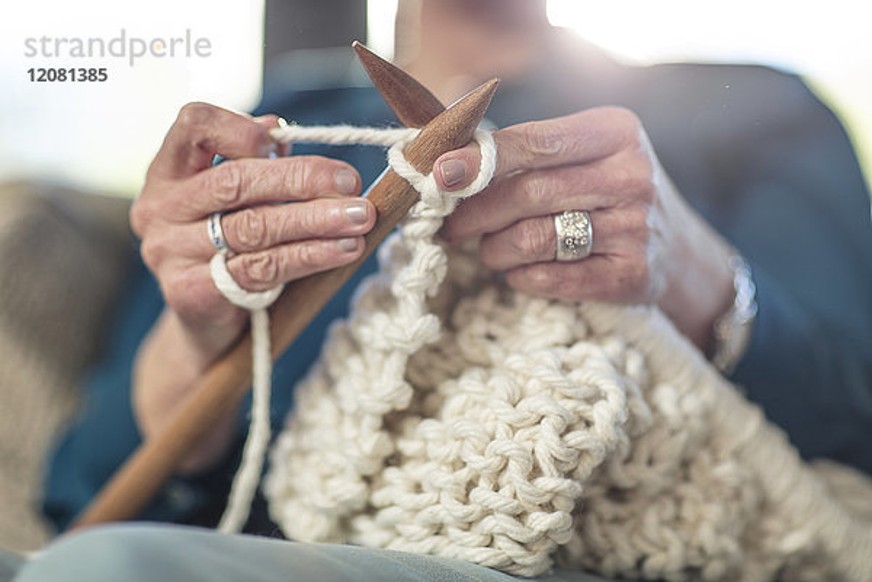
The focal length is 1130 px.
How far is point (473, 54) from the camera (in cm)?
47.9
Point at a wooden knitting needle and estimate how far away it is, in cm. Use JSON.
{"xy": [295, 297], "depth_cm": 45.5}
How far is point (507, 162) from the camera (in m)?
0.411
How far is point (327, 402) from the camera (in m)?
0.479
